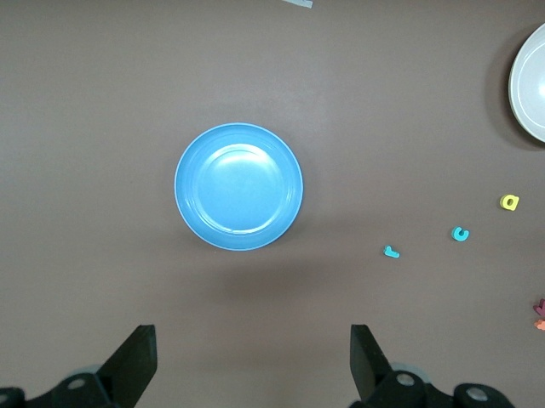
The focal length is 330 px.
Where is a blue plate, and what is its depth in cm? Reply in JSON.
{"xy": [239, 178], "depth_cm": 52.5}
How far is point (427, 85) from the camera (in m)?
0.516
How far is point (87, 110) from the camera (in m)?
0.509
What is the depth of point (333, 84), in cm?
51.3
